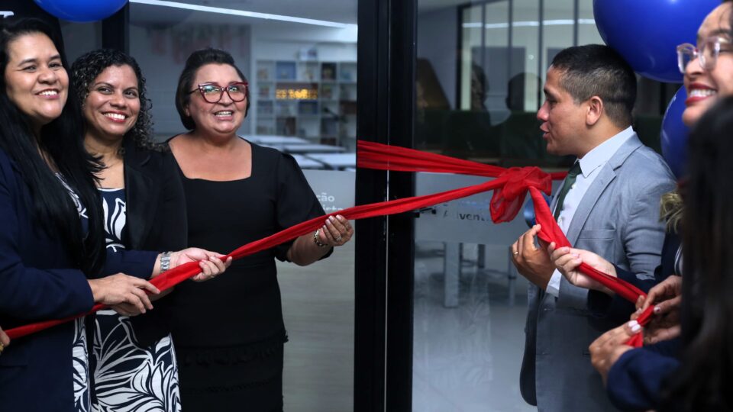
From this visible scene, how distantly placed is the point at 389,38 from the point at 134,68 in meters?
1.03

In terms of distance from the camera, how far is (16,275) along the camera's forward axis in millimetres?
2021

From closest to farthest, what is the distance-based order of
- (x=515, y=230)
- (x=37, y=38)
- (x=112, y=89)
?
(x=37, y=38)
(x=112, y=89)
(x=515, y=230)

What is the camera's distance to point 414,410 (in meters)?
3.59

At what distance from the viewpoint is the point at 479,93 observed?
3469mm

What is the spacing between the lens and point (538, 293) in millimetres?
2523

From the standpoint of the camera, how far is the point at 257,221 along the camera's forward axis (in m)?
2.91

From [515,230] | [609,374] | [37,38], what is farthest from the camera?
[515,230]

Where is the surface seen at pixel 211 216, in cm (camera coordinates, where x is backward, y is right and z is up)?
(-287, -53, -4)

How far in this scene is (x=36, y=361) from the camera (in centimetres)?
213

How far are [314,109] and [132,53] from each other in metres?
0.79

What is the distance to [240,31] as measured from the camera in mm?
3420

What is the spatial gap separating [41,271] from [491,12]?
213 centimetres

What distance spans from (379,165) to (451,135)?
40 cm

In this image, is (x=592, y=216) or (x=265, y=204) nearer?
(x=592, y=216)

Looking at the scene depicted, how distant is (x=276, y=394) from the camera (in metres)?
3.04

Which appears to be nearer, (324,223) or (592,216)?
(592,216)

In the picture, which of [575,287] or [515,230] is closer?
[575,287]

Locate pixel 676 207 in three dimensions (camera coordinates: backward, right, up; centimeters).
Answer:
(-196, 73, 0)

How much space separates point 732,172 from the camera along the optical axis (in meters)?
1.17

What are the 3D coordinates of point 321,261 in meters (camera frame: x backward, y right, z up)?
(-3.48, -0.19, -0.23)

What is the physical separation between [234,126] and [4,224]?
3.41ft

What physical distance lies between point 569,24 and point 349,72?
99cm
